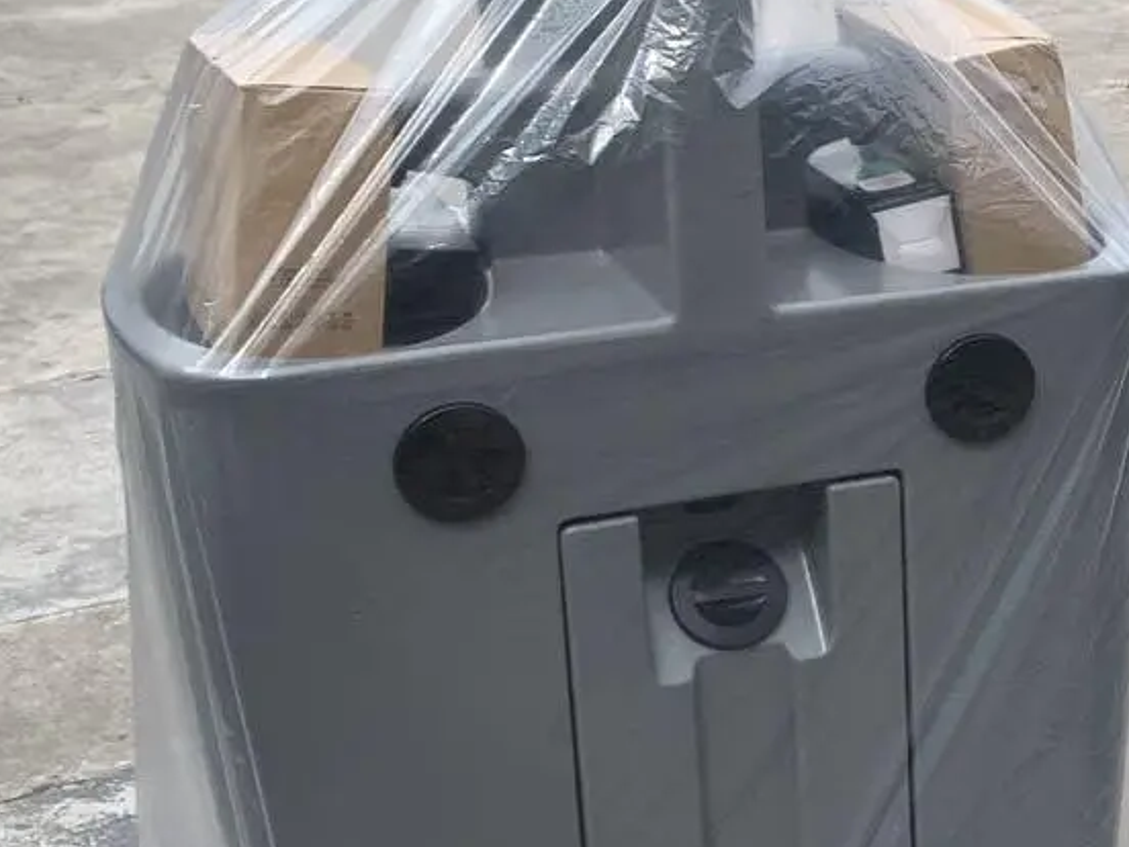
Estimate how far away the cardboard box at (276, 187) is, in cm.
148.5
